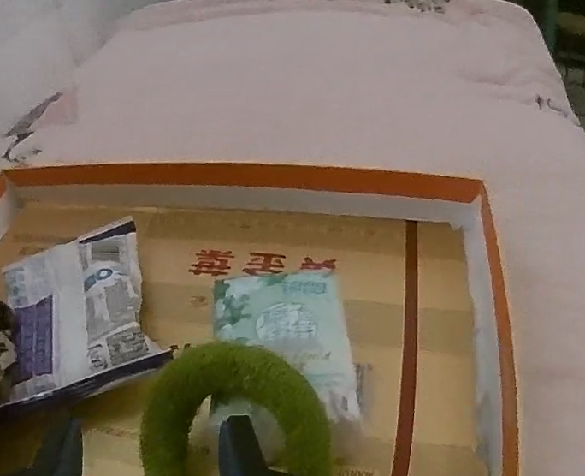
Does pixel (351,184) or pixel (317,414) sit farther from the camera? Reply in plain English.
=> Pixel (351,184) sits farther back.
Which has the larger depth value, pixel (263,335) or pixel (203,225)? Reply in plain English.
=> Pixel (203,225) is further.
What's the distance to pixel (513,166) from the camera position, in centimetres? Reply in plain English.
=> Looks like 33.9 cm.
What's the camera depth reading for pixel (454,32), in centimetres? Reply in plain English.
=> I'd estimate 52.4 cm.
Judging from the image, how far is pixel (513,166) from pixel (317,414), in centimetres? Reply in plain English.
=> It comes to 25.8 cm.
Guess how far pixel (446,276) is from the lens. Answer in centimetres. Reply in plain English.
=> Roughly 25.6 cm from the viewpoint.
